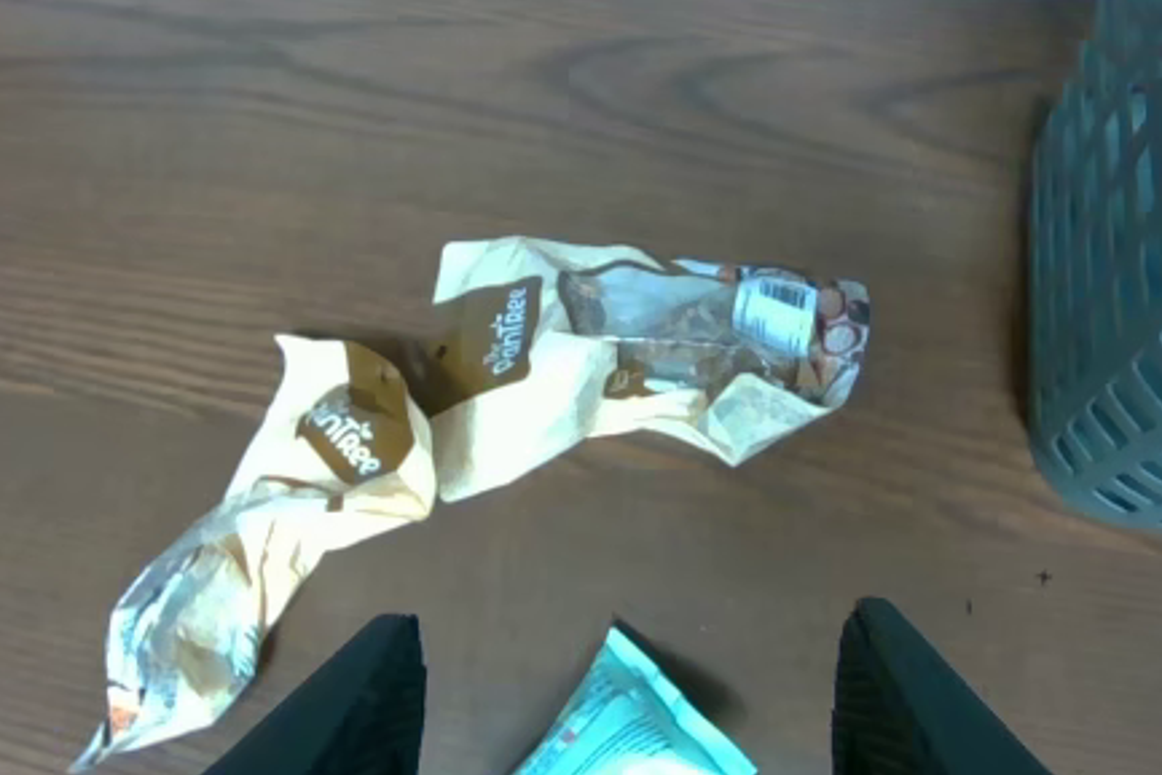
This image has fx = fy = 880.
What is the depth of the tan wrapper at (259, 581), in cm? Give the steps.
Physical size ~ 18.3 cm
Endpoints: (165, 738), (389, 366)
Size in pixels = sqrt((389 - 165)**2 + (738 - 366)**2) = 434 px
Depth = focal length * physical size / size in pixels = 880 * 18.3 / 434 = 37.1 cm
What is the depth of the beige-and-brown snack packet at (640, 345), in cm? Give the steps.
Physical size ~ 22.5 cm
Endpoints: (421, 375), (868, 316)
Size in pixels = sqrt((868 - 421)**2 + (375 - 316)**2) = 451 px
Depth = focal length * physical size / size in pixels = 880 * 22.5 / 451 = 43.9 cm
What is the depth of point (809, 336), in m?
0.43
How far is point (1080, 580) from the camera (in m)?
0.40
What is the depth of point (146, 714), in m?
0.35
